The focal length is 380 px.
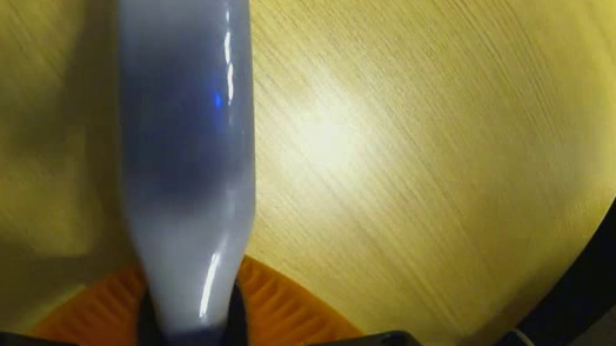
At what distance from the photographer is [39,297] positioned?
0.140 m

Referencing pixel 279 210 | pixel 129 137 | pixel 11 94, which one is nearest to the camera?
pixel 129 137

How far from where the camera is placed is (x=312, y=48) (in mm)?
148

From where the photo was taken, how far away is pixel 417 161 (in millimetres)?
182

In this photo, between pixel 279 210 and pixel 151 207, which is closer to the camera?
pixel 151 207

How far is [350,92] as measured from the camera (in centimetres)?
15.9

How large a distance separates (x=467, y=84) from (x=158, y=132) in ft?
0.530

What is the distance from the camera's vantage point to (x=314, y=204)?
168mm

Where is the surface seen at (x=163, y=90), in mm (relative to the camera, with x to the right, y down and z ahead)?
(-32, -21, 77)

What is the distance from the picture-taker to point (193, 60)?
7.7 cm

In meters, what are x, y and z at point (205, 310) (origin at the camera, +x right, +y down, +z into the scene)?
(-0.025, 0.044, 0.095)

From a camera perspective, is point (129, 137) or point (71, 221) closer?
point (129, 137)

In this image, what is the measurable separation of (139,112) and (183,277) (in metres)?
0.049

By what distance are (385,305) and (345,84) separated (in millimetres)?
140

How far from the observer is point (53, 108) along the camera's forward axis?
0.118 metres

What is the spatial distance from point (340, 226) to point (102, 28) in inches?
5.58

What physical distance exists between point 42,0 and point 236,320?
5.80 inches

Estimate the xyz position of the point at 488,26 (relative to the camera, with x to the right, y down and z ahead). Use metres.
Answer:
(0.107, -0.081, 0.180)

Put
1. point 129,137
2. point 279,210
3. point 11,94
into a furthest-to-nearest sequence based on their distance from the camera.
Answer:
point 279,210 > point 11,94 > point 129,137

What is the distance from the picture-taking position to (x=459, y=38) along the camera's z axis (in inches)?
6.84

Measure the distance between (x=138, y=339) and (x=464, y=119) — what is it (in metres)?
0.178

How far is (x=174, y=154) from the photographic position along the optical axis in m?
0.081

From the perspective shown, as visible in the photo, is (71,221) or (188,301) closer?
(188,301)
